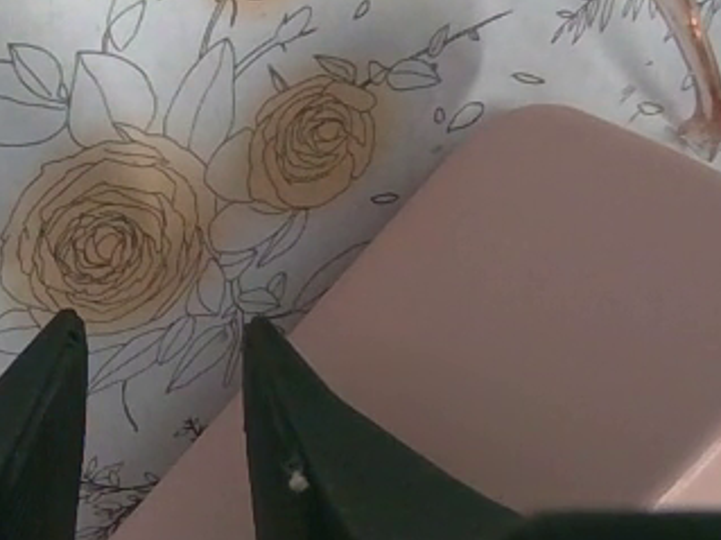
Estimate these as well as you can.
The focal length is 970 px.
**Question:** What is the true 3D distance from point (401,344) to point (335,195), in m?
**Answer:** 0.035 metres

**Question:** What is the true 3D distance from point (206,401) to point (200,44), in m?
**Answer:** 0.074 metres

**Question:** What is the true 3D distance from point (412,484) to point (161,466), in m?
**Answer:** 0.119 metres

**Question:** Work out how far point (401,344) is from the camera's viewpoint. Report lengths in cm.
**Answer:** 16.4 centimetres

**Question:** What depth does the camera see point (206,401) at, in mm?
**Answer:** 193 millimetres

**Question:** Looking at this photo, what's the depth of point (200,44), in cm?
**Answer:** 15.5 centimetres

